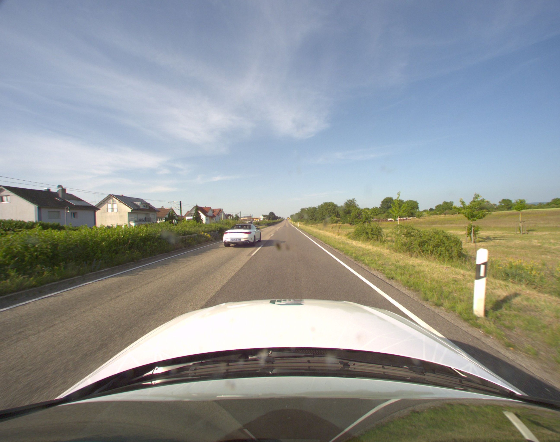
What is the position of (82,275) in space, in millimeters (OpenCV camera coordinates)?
(-5465, 1510, 5693)

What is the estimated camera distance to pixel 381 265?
23.3ft

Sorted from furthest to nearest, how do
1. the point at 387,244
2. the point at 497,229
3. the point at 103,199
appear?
the point at 103,199
the point at 497,229
the point at 387,244

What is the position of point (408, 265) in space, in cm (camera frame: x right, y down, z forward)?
(418, 153, 703)

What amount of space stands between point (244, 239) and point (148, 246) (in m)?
4.20

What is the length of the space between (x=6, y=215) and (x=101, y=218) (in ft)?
68.6

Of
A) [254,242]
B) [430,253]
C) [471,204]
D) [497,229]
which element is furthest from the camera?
[497,229]

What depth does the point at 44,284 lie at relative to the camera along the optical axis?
486 centimetres

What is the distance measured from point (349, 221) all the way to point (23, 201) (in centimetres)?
6205

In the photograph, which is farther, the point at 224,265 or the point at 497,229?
the point at 497,229

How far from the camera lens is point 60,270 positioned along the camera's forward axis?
536 centimetres

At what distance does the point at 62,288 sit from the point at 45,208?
1857 inches

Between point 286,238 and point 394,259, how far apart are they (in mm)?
10311

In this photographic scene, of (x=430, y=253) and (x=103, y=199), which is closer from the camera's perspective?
(x=430, y=253)

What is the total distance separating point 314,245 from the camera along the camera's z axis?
12.9 meters

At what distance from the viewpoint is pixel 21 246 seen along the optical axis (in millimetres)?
5141

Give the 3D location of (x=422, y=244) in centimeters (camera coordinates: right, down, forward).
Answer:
(759, 136, 1149)

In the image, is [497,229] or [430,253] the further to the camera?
[497,229]

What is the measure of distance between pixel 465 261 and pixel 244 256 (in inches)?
411

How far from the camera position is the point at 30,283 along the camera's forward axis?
181 inches

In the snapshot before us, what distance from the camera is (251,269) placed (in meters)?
6.62

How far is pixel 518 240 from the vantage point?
1745 centimetres

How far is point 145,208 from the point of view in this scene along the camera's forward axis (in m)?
61.4
